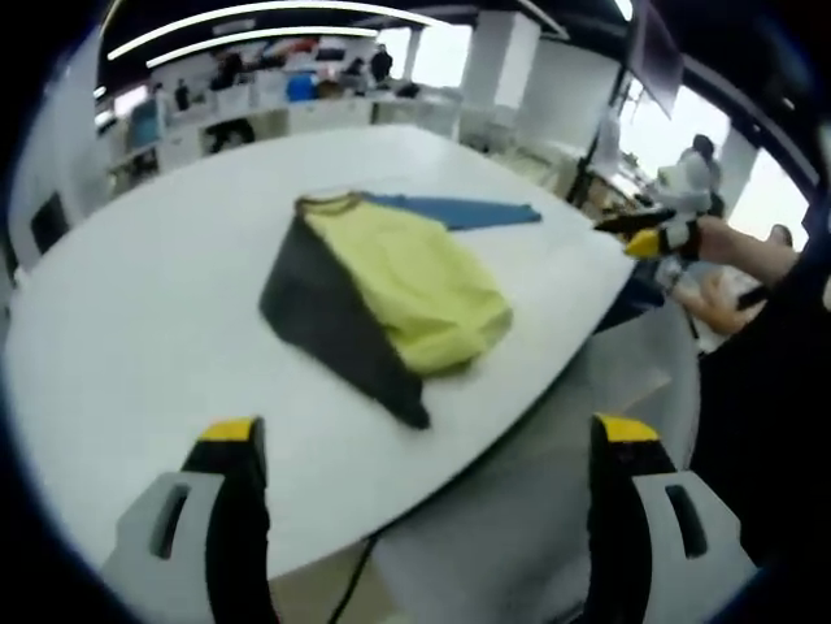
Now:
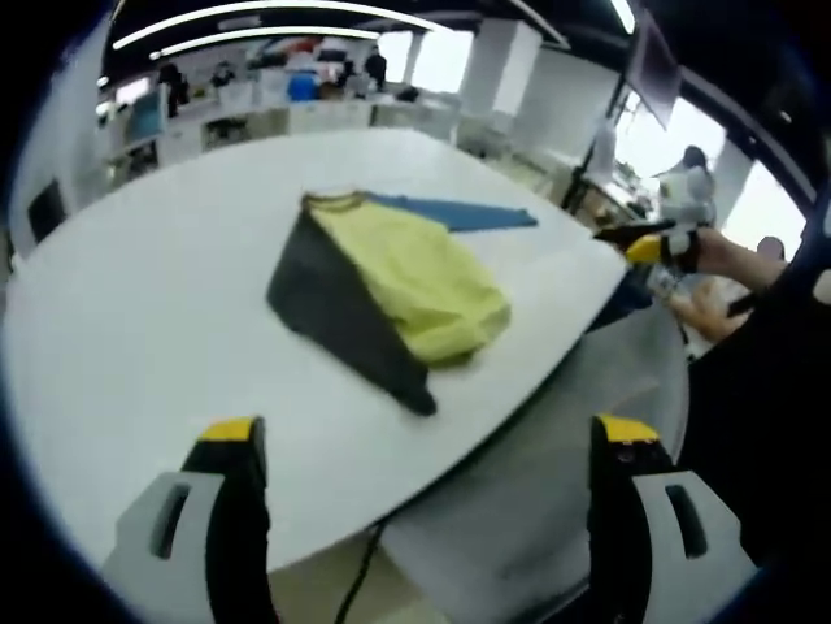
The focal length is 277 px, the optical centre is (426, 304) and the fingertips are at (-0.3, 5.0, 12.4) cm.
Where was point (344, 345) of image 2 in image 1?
[336, 356]
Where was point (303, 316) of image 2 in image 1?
[295, 326]
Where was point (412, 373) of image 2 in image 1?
[405, 386]
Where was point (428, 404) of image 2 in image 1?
[421, 418]
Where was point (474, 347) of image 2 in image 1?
[471, 356]
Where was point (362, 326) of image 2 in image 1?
[355, 336]
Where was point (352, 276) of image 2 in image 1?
[346, 283]
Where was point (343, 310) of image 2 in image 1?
[335, 319]
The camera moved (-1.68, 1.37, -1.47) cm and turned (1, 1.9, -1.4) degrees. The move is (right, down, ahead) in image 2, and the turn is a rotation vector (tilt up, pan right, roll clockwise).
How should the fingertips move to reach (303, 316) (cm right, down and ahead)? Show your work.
In image 1: (295, 326)
Lens distortion: too large to triangulate
Depth: about 30.9 cm
Right of the camera: about -14.8 cm
Down from the camera: about 1.4 cm
Offset = (right, down, depth) - fingertips = (-14.8, 1.4, 30.9) - (-0.3, 5.0, 12.4) = (-14.5, -3.6, 18.5) cm
Between the fingers? no
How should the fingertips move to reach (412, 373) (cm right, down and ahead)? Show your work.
In image 1: (405, 386)
Lens distortion: small
Without the rotation = (405, 386) rotated by (-1, -1.9, 1.4) degrees = (394, 391)
Shift in x = 394 - 412 = -18 px
Pixels from centre = 394 - 426 = -32 px
Depth = (focal length * move right - pixels from centre * move ahead) / shift = (277 * (-1.68) - (-32) * (-1.47)) / (-18) = (-465.36 - 47.04) / (-18) = -512.4 / (-18) = 28.5 cm
Right of the camera = (x - centre x) * depth / focal length = (412 - 426) * 28.5 / 277 = -1.4 cm
Down from the camera = (y - centre y) * depth / focal length = (373 - 304) * 28.5 / 277 = 7.1 cm
Offset = (right, down, depth) - fingertips = (-1.4, 7.1, 28.5) - (-0.3, 5.0, 12.4) = (-1.1, 2.1, 16.1) cm
Between the fingers? no
